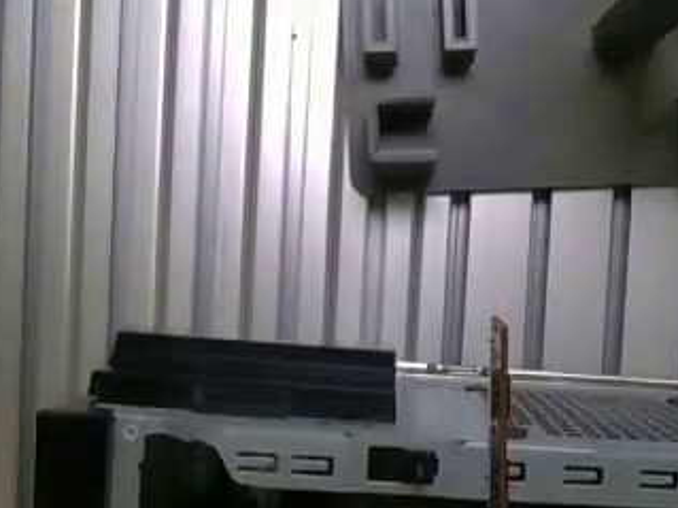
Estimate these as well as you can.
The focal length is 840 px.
1. Distance of the spot at pixel 441,288 relative to the spot at pixel 117,181 (inches)?
approximately 6.3 inches
2. Can you tell how far the spot at pixel 536,194 is from the camera (inches)?
approximately 15.8 inches
3. How far is the spot at pixel 381,256 from me, looking through this camera (inches)?
approximately 15.8 inches
4. Work out how far the spot at pixel 117,181 is from the camera's viewpoint. Use inches.
approximately 16.0 inches
5. Taking depth into account, what's the distance between the spot at pixel 551,211 and the spot at pixel 381,256 (inches)?
approximately 3.3 inches
